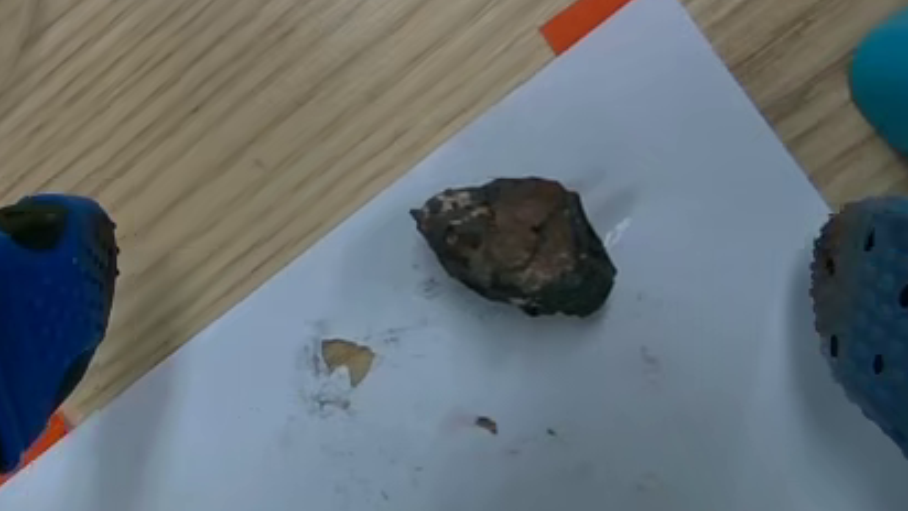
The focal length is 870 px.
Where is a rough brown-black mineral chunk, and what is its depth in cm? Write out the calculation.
Position in the image: (516, 241)
Edges: (484, 185), (551, 314)
Size in the image = sqrt((551 - 484)^2 + (314 - 185)^2) = 145 px
True size: about 2.0 cm
Depth = focal length * true size / size in the image = 870 * 2.0 / 145 = 12.0 cm
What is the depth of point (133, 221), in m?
0.137
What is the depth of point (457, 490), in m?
0.135
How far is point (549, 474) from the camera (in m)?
0.134
